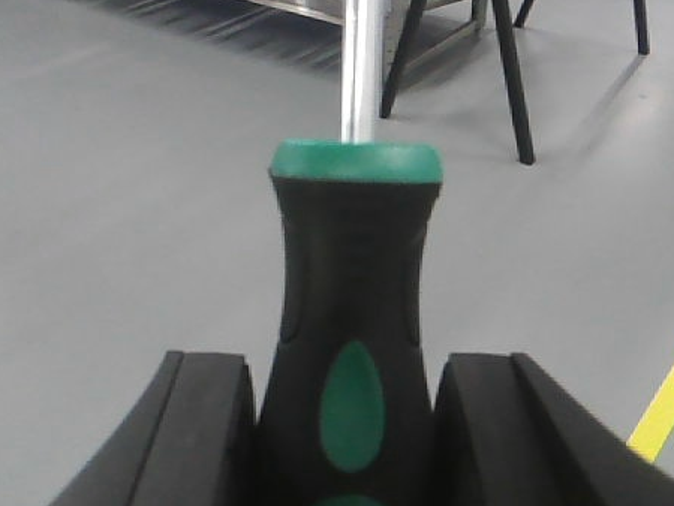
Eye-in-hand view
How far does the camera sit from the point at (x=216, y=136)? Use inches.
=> 95.8
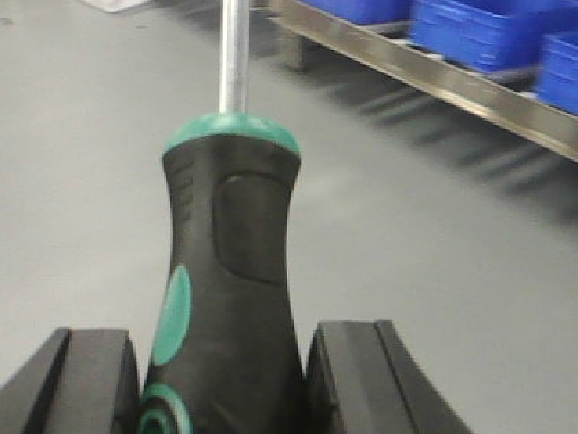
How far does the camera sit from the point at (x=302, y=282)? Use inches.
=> 69.5
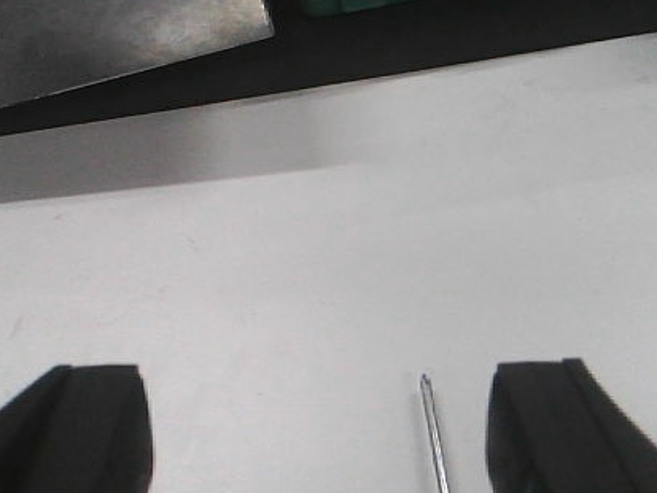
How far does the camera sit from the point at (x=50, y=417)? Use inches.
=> 3.9
